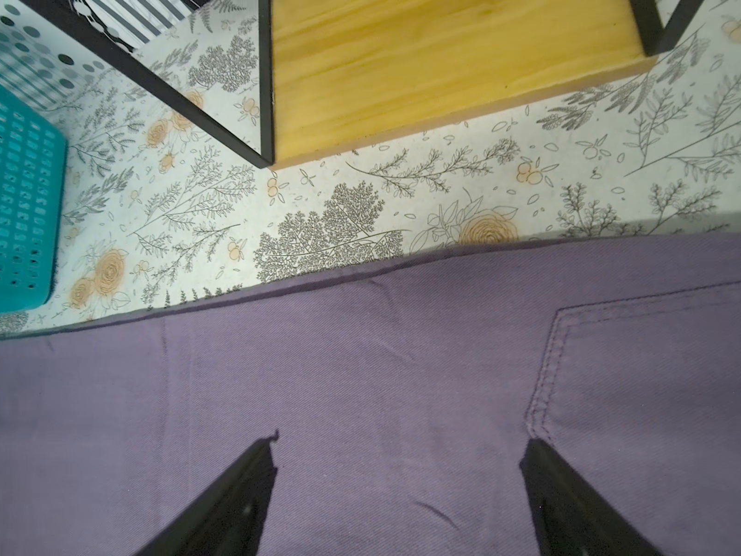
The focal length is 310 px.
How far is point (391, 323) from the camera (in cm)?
22.4
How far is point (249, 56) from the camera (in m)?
0.306
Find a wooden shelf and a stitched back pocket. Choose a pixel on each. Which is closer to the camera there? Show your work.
Wooden shelf: pixel (439, 72), depth ≈ 23.3 cm
Stitched back pocket: pixel (670, 366), depth ≈ 17.4 cm
Comparison: 17.4 < 23.3
Closer to the camera: stitched back pocket
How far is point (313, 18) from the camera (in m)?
0.275
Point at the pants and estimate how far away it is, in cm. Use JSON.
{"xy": [392, 375], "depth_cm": 21.8}
